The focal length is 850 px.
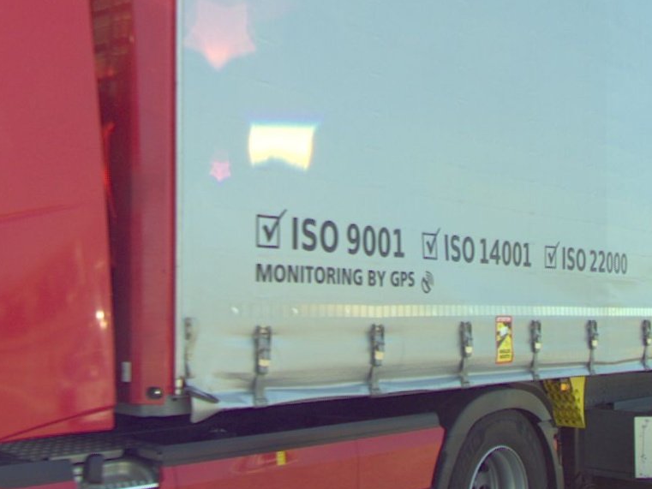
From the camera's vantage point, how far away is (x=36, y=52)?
2664mm

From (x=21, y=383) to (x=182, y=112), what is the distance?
1.57 meters

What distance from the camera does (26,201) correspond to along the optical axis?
2.59 m

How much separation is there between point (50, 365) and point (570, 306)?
11.0 ft

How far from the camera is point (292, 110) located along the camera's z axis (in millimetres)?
3471

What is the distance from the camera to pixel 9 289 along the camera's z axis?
8.32 feet

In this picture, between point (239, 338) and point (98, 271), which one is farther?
point (239, 338)

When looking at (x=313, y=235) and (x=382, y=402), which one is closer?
(x=313, y=235)

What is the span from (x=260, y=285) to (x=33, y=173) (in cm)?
107

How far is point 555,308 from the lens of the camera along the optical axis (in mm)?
4968

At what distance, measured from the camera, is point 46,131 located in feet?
8.79

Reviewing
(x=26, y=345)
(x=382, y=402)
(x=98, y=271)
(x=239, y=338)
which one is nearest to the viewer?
(x=26, y=345)

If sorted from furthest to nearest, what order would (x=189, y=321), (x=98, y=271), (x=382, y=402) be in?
(x=382, y=402) > (x=189, y=321) > (x=98, y=271)

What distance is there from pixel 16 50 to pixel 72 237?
1.93 ft

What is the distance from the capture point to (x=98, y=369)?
2.76 metres

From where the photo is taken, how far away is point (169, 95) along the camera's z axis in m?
3.09

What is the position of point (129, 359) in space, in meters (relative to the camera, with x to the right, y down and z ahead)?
(-0.69, 0.39, 2.90)

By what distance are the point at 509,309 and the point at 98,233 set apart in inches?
98.0

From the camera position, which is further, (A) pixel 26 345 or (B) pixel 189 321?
(B) pixel 189 321

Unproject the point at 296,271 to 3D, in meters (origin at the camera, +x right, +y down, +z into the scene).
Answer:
(-0.13, 0.11, 3.44)

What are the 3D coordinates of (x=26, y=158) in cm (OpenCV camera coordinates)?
(-94, -26, 261)

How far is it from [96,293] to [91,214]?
0.26 metres

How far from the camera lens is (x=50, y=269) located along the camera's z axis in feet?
8.71
